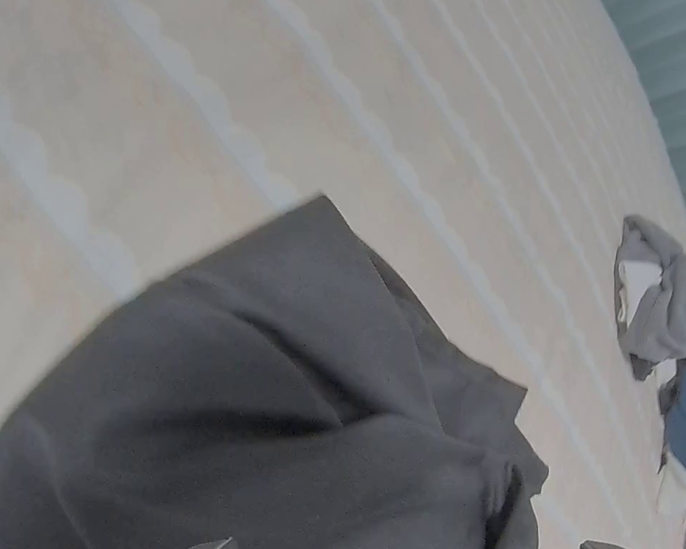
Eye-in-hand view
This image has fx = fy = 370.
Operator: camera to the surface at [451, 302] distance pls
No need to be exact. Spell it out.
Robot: two hundred twenty-five millimetres
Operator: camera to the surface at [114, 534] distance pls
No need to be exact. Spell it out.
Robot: ninety-eight millimetres
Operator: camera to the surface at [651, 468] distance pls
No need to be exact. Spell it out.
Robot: four hundred twenty-four millimetres
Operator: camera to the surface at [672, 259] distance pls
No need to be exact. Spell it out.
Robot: four hundred five millimetres
